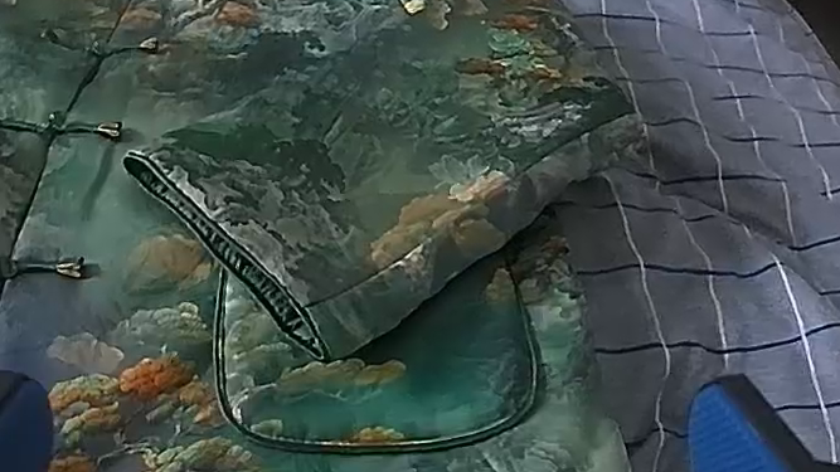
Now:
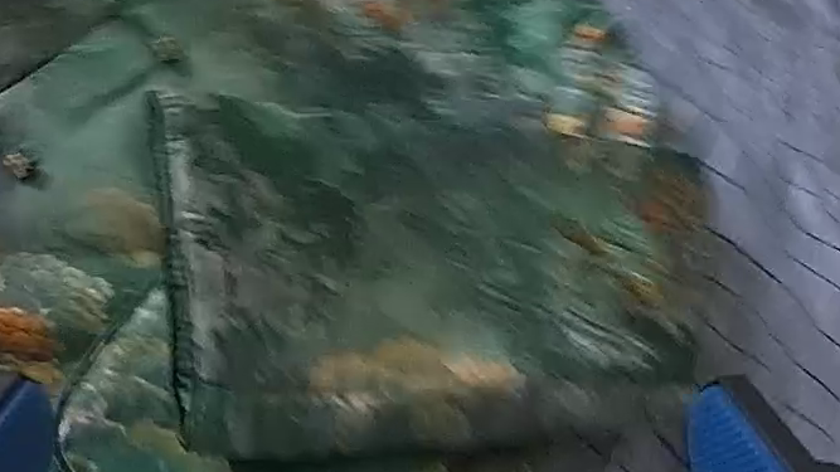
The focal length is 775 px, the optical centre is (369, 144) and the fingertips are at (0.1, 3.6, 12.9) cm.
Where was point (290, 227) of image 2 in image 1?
[285, 180]
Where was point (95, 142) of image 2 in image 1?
[110, 221]
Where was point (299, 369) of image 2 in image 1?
[361, 261]
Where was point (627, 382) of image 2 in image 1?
[579, 134]
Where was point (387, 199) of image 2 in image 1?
[333, 125]
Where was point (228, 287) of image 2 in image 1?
[276, 239]
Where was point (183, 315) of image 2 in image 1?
[258, 280]
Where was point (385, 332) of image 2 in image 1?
[398, 204]
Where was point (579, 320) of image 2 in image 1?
[517, 117]
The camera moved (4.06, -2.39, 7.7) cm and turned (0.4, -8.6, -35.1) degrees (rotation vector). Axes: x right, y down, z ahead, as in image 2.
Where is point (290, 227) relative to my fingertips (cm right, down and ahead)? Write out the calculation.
In image 1: (285, 180)
Lens distortion: small
Without the rotation = (285, 180) rotated by (-0.4, 8.6, 35.1) degrees = (388, 165)
Parallax in x = 388 - 290 = 98 px
Pixels from centre = 388 - 369 = 19 px
Depth = (focal length * move right - pixels from centre * move ahead) / parallax = (775 * 4.06 - 19 * 7.7) / 98 = (3146.5 - 146.3) / 98 = 3000.2 / 98 = 30.6 cm
Right of the camera = (x - centre x) * depth / focal length = (290 - 369) * 30.6 / 775 = -3.1 cm
Down from the camera = (y - centre y) * depth / focal length = (227 - 144) * 30.6 / 775 = 3.3 cm
From the fingertips = (right, down, depth) - fingertips = (-3.1, 3.3, 30.6) - (0.1, 3.6, 12.9) = (-3.2, -0.3, 17.7) cm
If I closed now, would that point be between the fingertips? no
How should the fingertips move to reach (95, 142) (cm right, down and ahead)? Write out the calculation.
In image 1: (110, 221)
Lens distortion: small
Without the rotation = (110, 221) rotated by (-0.4, 8.6, 35.1) degrees = (229, 100)
Parallax in x = 229 - 95 = 134 px
Pixels from centre = 229 - 369 = -140 px
Depth = (focal length * move right - pixels from centre * move ahead) / parallax = (775 * 4.06 - (-140) * 7.7) / 134 = (3146.5 - (-1078)) / 134 = 4224.5 / 134 = 31.5 cm
Right of the camera: about -11.7 cm
Down from the camera: about -0.1 cm
From the fingertips = (right, down, depth) - fingertips = (-11.7, -0.1, 31.5) - (0.1, 3.6, 12.9) = (-11.8, -3.7, 18.6) cm
If I closed now, would that point be between the fingertips? no
